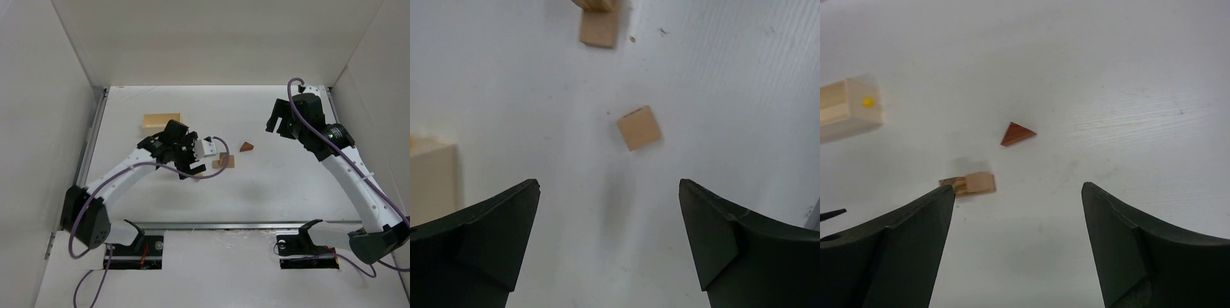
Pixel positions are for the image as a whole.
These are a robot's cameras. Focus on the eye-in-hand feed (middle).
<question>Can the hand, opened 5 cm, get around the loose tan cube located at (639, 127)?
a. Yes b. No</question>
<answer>a</answer>
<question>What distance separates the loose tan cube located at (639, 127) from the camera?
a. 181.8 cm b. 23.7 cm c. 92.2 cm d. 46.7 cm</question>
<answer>b</answer>
